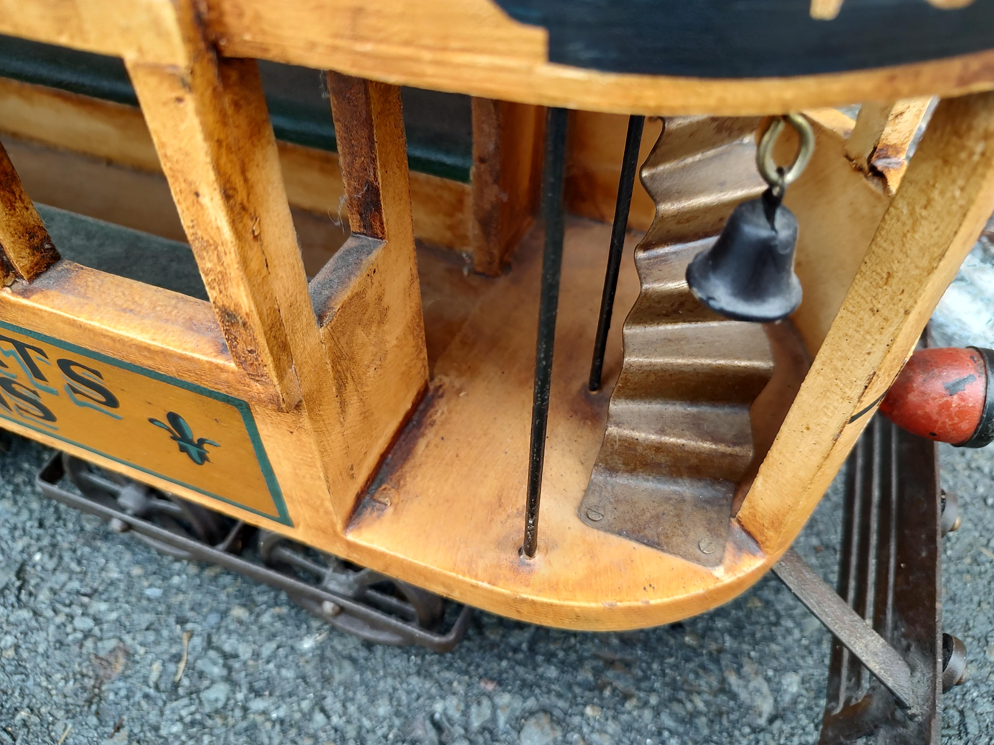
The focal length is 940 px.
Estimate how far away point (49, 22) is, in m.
0.201
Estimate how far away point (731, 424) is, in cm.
32.3
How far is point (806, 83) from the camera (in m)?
0.184
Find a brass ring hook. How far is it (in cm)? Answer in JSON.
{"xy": [767, 152], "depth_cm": 19.9}
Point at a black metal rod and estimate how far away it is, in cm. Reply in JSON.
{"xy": [546, 311], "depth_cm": 22.3}
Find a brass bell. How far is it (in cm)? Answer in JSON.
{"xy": [757, 243], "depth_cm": 21.1}
